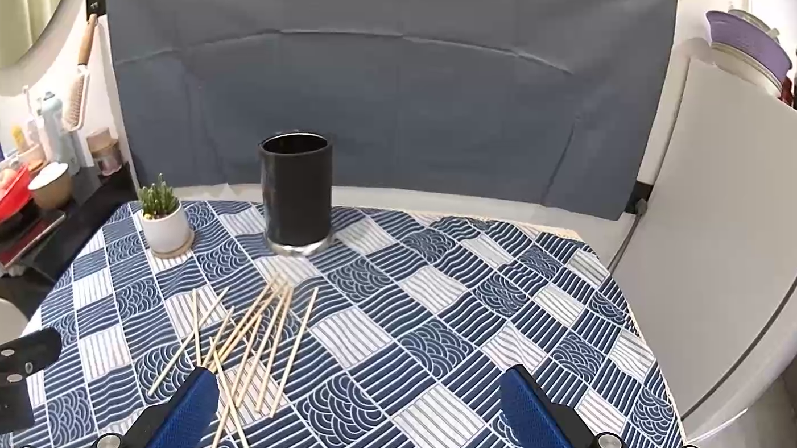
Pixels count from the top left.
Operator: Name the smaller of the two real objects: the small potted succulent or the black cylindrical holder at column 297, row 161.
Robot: small potted succulent
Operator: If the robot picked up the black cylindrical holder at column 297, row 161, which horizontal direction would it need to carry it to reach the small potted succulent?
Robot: left
